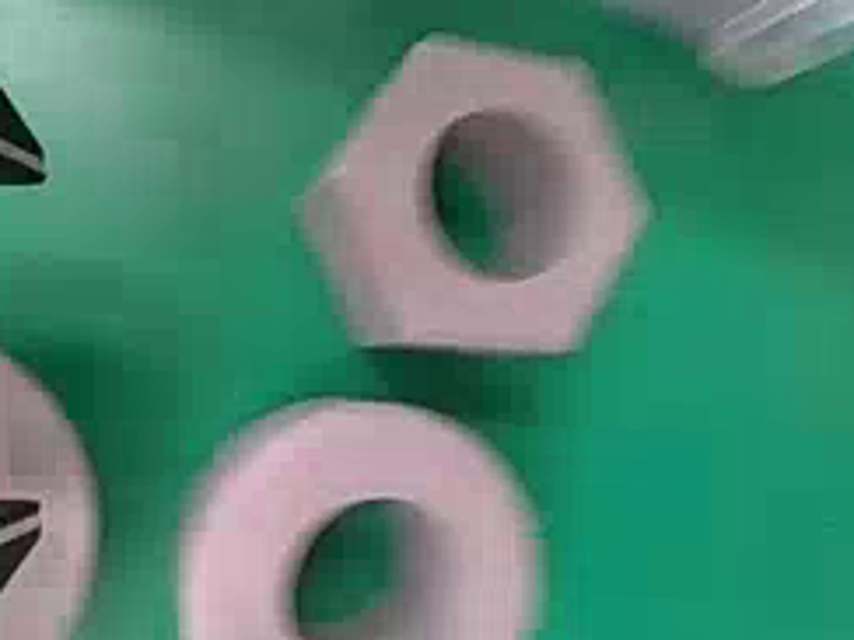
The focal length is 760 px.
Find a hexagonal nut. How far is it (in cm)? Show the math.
Location: (372, 267)
Edges: (464, 351), (481, 47)
Apparent span = √((481 − 464)² + (351 − 47)²) = 304 px
True span ≈ 8.8 cm
Distance from the camera = focal length × true span ÷ apparent span = 760 × 8.8 ÷ 304 = 22.0 cm
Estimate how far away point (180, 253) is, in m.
0.24
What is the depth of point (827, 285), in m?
0.31
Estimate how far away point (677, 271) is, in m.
0.29
